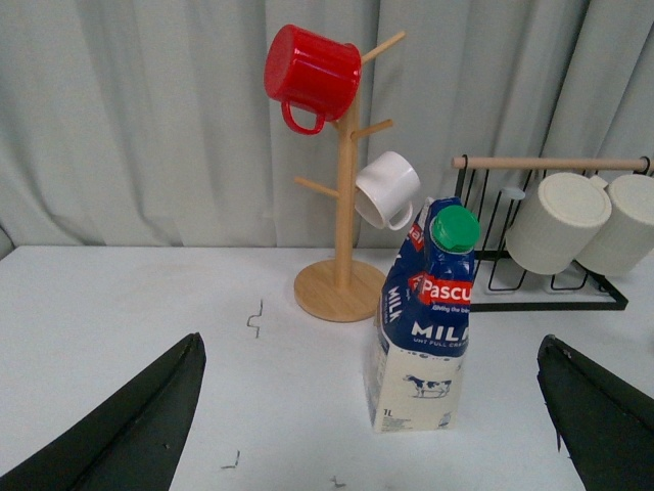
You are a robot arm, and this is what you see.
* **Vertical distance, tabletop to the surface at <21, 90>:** 23 cm
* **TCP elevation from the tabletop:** 26 cm
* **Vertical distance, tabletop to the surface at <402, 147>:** 17 cm
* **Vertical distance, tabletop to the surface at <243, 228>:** 4 cm
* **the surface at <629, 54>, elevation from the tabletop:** 28 cm
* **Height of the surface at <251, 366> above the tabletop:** 0 cm
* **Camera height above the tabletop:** 33 cm
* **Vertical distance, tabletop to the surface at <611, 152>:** 17 cm
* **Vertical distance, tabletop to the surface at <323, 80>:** 27 cm
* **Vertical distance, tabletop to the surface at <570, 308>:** 0 cm
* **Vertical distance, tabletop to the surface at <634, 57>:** 28 cm
